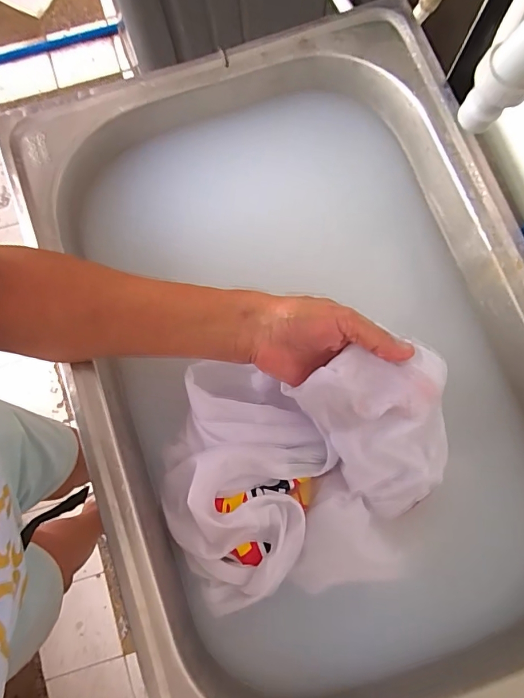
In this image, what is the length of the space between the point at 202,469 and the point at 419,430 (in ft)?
0.615

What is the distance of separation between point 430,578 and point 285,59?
0.538m

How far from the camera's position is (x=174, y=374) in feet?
1.668

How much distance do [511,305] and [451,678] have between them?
304 mm

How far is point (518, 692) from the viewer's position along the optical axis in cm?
30.5

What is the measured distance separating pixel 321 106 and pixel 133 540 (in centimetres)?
42.4

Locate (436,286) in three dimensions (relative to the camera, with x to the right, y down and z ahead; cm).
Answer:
(18.6, -6.2, 48.5)

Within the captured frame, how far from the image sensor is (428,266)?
0.477m

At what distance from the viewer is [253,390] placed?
411 millimetres

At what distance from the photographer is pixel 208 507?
35.3 centimetres

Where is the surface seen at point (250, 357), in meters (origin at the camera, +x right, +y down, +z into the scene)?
(-0.010, 0.010, 0.341)

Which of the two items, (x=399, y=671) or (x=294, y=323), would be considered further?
(x=399, y=671)

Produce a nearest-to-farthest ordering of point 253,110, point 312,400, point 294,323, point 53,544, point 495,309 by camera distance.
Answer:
point 294,323 < point 312,400 < point 495,309 < point 253,110 < point 53,544

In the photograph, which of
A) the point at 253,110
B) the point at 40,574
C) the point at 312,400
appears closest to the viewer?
the point at 312,400

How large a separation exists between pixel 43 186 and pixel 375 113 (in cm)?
31.6

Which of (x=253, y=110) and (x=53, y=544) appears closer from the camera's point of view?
(x=253, y=110)

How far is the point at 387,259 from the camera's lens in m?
0.493

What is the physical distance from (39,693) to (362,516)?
116.5 centimetres

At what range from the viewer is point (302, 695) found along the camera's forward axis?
0.354 metres

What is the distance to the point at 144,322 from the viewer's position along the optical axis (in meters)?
0.332

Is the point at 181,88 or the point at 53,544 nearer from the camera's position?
the point at 181,88

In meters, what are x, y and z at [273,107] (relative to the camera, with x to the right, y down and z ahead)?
(0.011, -0.230, 0.449)

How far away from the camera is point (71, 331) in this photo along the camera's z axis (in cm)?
32.4
